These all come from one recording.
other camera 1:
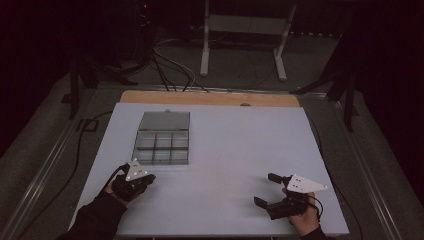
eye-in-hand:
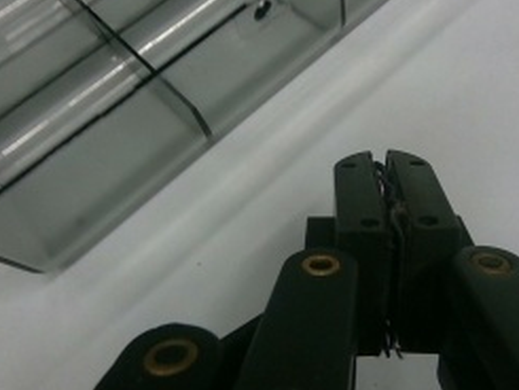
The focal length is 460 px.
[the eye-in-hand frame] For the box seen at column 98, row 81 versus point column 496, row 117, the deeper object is the box seen at column 98, row 81.
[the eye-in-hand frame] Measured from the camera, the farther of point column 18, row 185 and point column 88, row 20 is point column 88, row 20.
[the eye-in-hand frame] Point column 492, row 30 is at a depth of 0.152 m.
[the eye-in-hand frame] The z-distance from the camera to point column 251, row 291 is 0.138 m.
